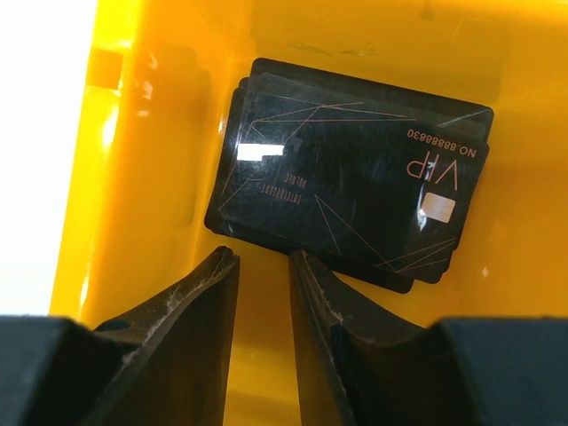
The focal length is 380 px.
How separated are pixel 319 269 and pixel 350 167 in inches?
1.65

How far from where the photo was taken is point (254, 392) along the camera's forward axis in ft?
0.516

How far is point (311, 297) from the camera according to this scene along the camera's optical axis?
9.8cm

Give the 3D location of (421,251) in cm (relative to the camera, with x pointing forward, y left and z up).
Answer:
(14.0, -4.9, -1.4)

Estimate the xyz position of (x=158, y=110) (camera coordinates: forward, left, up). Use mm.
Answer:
(97, 32, 26)

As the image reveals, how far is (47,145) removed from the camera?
153 millimetres

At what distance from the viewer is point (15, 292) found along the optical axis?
6.26 inches

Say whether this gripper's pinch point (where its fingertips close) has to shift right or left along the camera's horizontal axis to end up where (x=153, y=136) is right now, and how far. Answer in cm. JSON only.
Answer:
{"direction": "left", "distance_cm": 2.6}

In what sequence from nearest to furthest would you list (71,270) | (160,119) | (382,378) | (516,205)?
(382,378)
(71,270)
(160,119)
(516,205)

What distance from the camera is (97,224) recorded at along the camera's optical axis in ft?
0.261

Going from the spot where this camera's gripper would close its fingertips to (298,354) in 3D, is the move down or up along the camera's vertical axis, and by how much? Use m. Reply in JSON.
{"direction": "down", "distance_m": 0.032}

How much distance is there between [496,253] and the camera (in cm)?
12.8

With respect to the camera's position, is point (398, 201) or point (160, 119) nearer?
point (160, 119)

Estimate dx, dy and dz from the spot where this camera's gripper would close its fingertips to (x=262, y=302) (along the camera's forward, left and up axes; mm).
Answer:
(4, 1, -18)

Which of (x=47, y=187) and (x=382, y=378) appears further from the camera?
(x=47, y=187)

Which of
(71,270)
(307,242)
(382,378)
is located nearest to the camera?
(382,378)

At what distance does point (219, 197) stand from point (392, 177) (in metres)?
0.063

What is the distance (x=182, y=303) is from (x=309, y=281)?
36mm

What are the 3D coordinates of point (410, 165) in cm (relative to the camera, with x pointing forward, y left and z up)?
(13.7, -4.5, 1.7)

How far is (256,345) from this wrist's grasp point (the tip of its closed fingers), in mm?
37

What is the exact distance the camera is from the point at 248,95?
0.451ft

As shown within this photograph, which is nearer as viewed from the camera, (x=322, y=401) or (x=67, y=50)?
(x=322, y=401)

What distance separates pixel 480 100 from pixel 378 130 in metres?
0.035

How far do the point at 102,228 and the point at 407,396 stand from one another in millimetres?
67

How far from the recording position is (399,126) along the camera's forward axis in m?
0.136

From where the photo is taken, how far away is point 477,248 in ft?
0.449

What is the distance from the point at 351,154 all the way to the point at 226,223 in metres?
0.052
